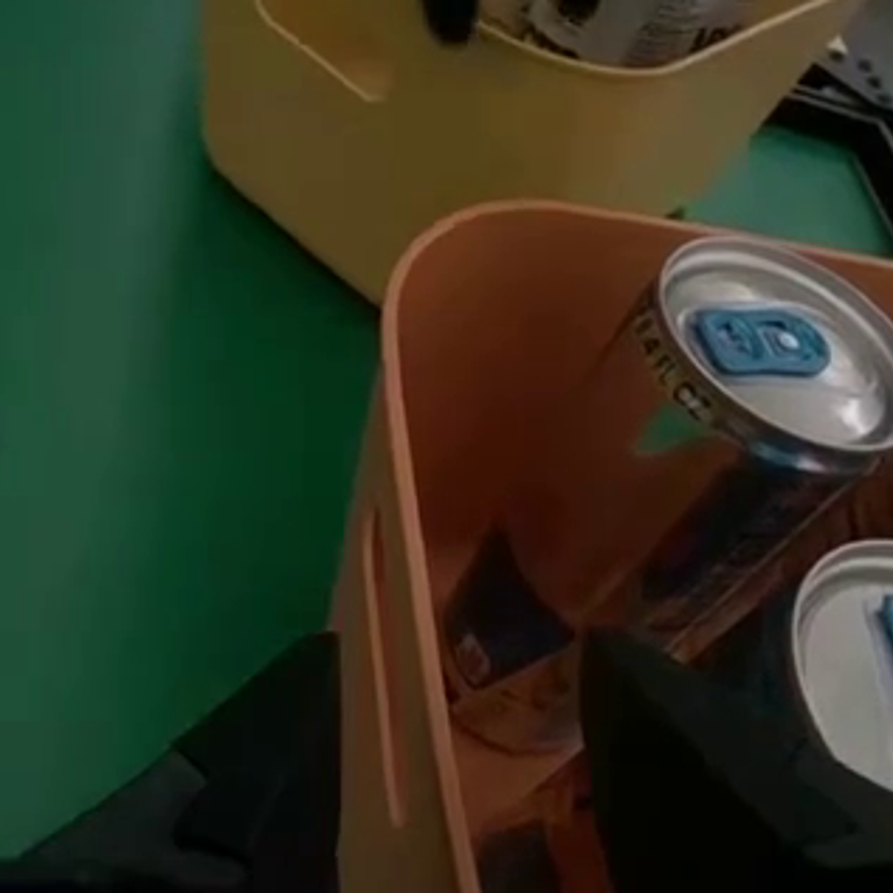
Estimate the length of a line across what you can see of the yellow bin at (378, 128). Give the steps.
Actual size ≈ 19.5 cm
Edges: (209, 150), (739, 150)
Size in the image = 739 − 209 = 530 px
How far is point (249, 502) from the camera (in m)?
0.28
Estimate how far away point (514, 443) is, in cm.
23.5
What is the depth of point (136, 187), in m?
0.35
